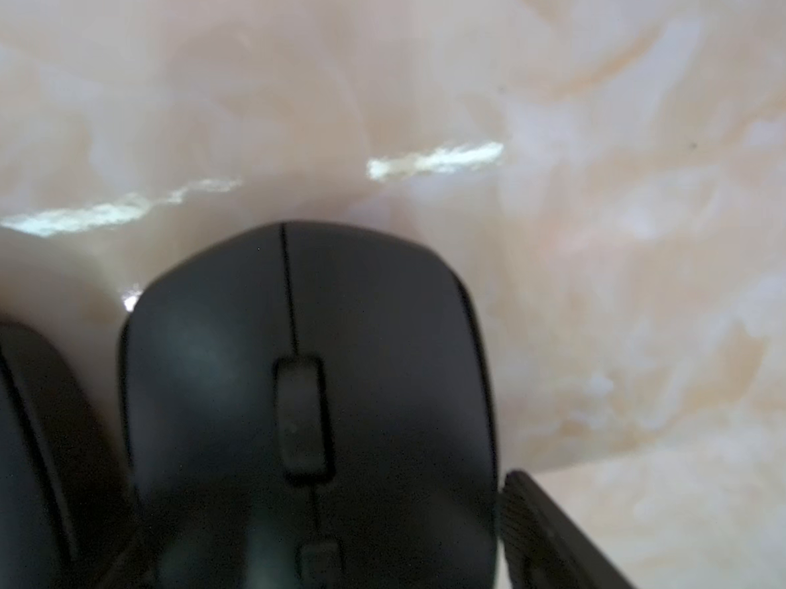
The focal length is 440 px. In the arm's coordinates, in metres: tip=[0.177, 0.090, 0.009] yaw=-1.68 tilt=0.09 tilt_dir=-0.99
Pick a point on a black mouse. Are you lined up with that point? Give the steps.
Black mouse: pixel (311, 573)
Going straight down, the gripper lands at: (345, 487)
Error right in the picture ~ -0.007 m
Error up in the picture ~ 0.019 m, ignoring height (the point only appears below the landing spot because of the viewpoint)
Picture right, in the arm's axes = (cos(yaw), sin(yaw)) = (cos(-1.68), sin(-1.68)) = (-0.109, -0.994)
Picture up, in the arm's axes = (-sin(yaw), cos(yaw)) = (0.994, -0.109)
Move = error right * picture right + error up * picture up = -0.007 * (-0.109, -0.994) + 0.019 * (0.994, -0.109) = (0.020, 0.005) m
Target = tip + move = (0.177, 0.090) + (0.020, 0.005) = (0.197, 0.095) m
Length of the move = sqrt(0.020**2 + 0.005**2) = 0.021 m
Lined up (within 0.02 m)? 0.021 >= 0.02, so no
